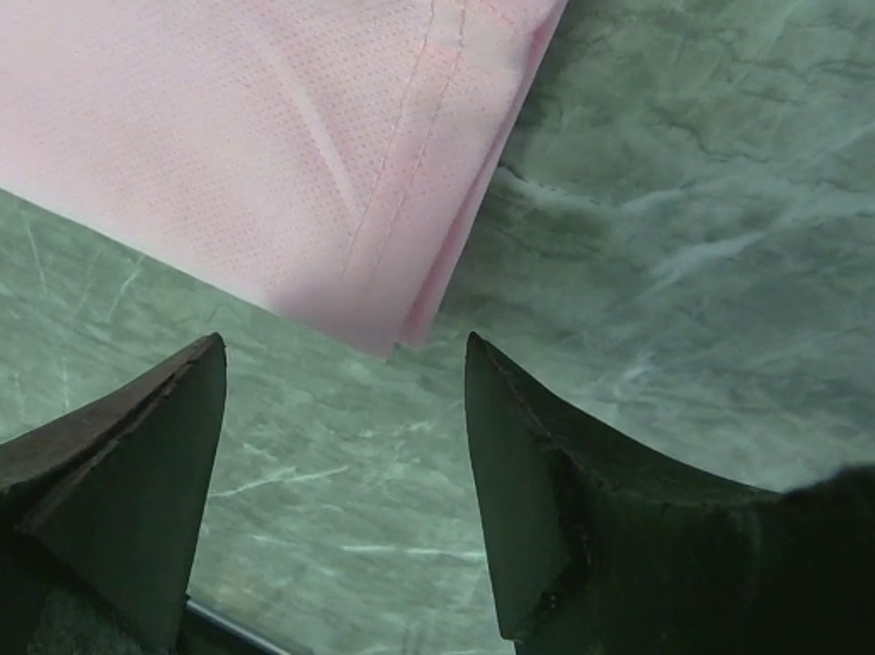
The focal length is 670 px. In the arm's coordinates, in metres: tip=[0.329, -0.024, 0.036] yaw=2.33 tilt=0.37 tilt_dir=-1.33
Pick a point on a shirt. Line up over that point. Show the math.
Shirt: at (150, 55)
Going straight down, the gripper lands at: (351, 333)
Offset right in the picture ≈ -0.046 m
Offset up in the picture ≈ 0.056 m
Picture right, in the arm's axes = (cos(yaw), sin(yaw)) = (cos(2.33), sin(2.33)) = (-0.688, 0.725)
Picture up, in the arm's axes = (-sin(yaw), cos(yaw)) = (-0.725, -0.688)
Move = offset right × picture right + offset up × picture up = -0.046 × (-0.688, 0.725) + 0.056 × (-0.725, -0.688) = (-0.009, -0.072) m
Target = tip + move = (0.329, -0.024) + (-0.009, -0.072) = (0.320, -0.096) m
Length of the move = √((-0.009)² + (-0.072)²) = 0.073 m
Lined up before the move (within 0.02 m)? 0.073 ≥ 0.02, so no
